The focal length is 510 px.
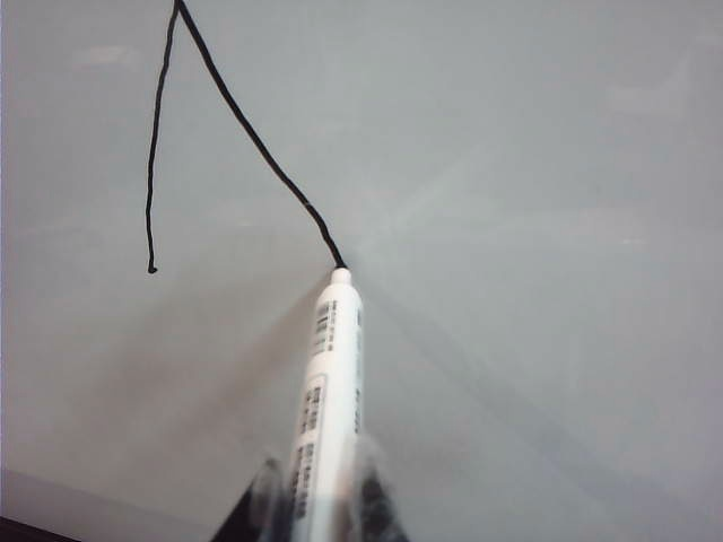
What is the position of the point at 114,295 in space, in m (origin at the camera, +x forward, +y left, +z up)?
(0.230, 0.113, -0.012)

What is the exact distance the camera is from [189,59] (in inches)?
6.53

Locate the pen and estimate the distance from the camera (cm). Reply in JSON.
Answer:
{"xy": [330, 395], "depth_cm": 11.8}

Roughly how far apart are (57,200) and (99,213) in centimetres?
2.0

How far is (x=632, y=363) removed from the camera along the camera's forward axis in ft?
0.575

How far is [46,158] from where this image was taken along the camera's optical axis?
20.2 centimetres

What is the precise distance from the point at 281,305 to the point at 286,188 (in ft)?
0.167

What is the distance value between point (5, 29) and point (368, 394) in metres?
0.191

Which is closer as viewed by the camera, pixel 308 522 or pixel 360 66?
pixel 308 522

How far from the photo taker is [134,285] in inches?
8.79

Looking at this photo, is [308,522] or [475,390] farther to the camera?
[475,390]

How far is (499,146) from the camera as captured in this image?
0.155 m

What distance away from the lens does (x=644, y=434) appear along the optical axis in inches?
7.36

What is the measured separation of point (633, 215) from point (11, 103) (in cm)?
22.2

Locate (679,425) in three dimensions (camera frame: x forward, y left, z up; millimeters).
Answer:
(181, -109, -55)

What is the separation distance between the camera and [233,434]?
0.836 ft

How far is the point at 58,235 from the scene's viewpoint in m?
0.221

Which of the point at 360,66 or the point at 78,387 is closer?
the point at 360,66
